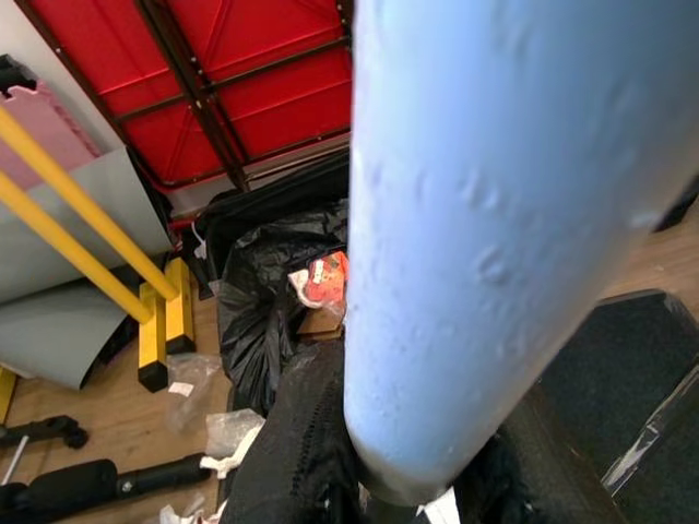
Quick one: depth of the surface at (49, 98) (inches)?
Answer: 39.2 inches
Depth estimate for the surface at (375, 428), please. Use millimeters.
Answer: 62 millimeters
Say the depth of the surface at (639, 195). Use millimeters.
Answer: 39 millimeters
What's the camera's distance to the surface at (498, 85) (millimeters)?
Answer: 34 millimeters
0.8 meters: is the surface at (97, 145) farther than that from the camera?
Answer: yes
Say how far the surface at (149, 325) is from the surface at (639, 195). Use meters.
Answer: 1.196 meters
